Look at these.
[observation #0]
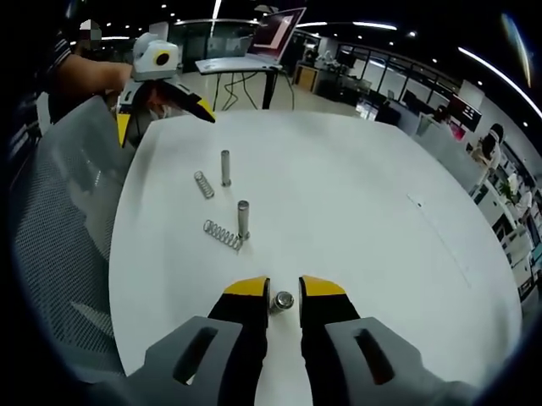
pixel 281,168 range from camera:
329 mm
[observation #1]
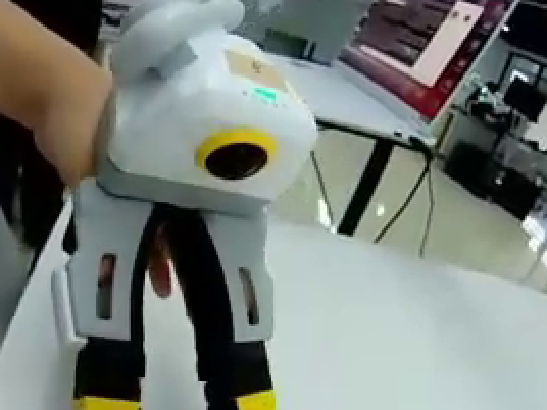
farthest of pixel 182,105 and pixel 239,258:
pixel 239,258
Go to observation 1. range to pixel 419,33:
623 mm
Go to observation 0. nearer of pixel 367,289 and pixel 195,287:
pixel 195,287
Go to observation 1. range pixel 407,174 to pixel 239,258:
4417 mm
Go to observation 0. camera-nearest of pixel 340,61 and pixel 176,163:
pixel 176,163
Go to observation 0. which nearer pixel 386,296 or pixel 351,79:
pixel 386,296
